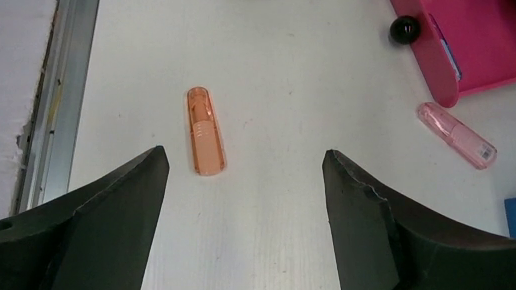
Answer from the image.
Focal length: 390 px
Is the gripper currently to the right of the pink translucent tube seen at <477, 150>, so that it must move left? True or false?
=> false
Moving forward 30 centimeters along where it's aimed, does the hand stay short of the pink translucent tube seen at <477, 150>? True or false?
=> false
